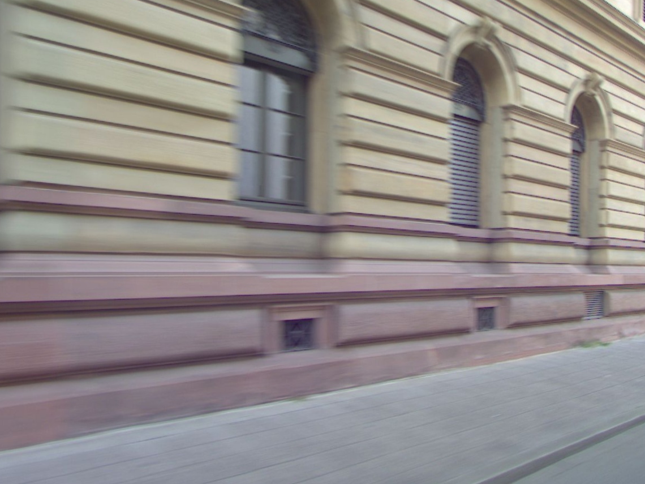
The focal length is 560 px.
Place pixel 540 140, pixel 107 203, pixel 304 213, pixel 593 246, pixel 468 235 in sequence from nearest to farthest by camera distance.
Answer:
pixel 107 203 < pixel 304 213 < pixel 468 235 < pixel 540 140 < pixel 593 246

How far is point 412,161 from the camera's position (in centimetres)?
707

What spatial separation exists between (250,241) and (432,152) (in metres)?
2.78

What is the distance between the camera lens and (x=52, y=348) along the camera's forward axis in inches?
168

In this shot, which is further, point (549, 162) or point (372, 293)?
point (549, 162)

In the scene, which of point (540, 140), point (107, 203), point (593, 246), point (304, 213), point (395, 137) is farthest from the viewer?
point (593, 246)

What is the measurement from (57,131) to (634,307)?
10437 mm

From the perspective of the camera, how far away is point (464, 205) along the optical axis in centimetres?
846

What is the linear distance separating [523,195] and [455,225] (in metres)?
1.82

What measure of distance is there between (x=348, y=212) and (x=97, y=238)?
2.66m

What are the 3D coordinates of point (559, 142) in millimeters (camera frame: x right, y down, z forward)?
(3958, -1585, 9224)

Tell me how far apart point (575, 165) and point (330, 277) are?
22.7 feet

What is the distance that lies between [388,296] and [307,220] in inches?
52.0

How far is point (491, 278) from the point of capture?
7660 millimetres

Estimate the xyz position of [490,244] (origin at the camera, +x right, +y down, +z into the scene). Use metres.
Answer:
(2.59, 0.04, 8.53)

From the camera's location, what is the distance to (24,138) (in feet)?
14.3

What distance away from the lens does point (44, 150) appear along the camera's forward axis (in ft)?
14.7

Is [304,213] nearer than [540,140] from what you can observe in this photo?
Yes

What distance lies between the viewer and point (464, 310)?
24.0 ft

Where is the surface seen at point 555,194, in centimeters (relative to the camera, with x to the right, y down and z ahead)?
(391, -77, 924)

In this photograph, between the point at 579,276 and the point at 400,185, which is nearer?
the point at 400,185

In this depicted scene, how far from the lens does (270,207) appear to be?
640 cm

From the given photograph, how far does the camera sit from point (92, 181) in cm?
470
